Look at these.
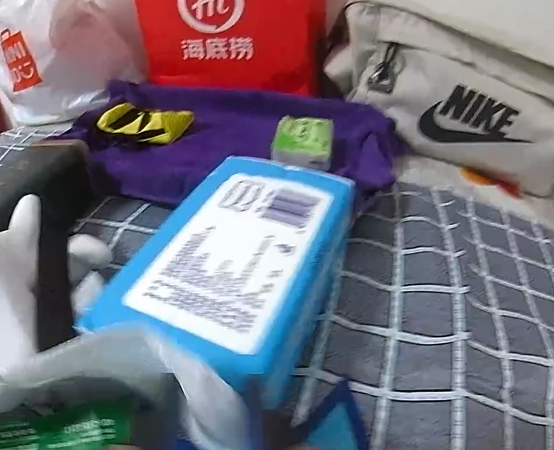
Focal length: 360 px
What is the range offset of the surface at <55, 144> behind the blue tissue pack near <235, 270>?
~11.1 cm
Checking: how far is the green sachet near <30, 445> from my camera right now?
~11.3 cm
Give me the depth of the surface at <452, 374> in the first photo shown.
~17.1 cm
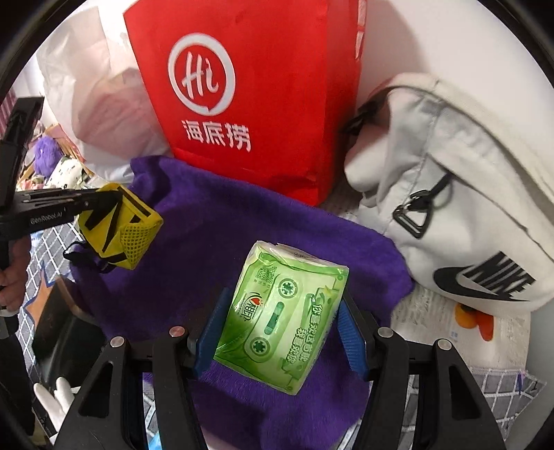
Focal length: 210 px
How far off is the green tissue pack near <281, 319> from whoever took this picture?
~9.4 cm
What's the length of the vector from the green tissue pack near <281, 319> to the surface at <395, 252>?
~12.4 cm
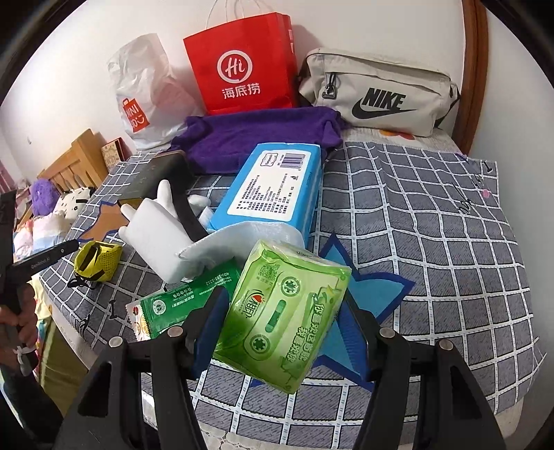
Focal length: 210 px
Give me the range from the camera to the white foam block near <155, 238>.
~17.6 cm
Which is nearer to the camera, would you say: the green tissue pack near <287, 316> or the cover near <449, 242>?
The green tissue pack
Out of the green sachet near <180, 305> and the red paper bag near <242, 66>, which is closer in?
The green sachet
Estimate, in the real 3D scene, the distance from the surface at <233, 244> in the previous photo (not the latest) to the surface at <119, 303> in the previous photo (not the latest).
~15.3 cm
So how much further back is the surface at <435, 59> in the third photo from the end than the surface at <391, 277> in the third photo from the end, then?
~10.0 cm
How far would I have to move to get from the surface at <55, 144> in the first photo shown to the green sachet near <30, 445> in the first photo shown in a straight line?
~25.1 cm
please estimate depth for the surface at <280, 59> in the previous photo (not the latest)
~10.6 cm
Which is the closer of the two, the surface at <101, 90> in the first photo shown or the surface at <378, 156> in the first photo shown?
The surface at <378, 156> in the first photo shown
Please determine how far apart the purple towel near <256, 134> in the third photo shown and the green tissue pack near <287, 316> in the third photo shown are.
~40.5 cm
